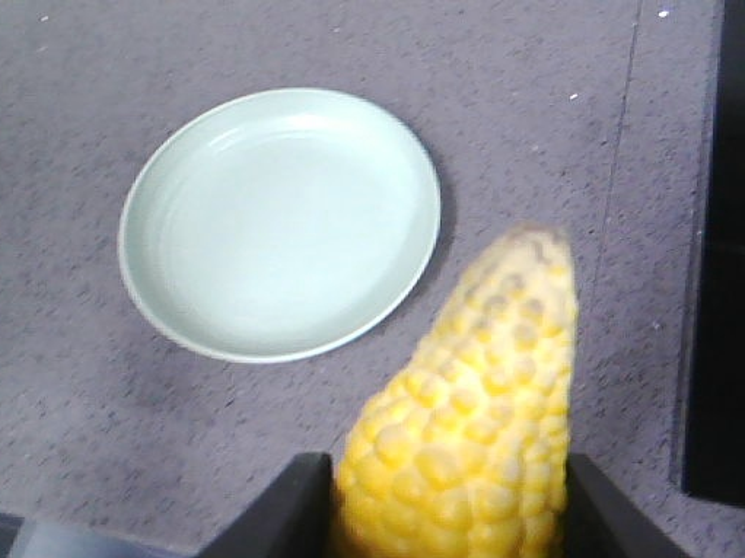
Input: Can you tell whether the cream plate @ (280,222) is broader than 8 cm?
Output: Yes
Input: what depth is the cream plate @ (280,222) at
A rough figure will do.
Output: 46 cm
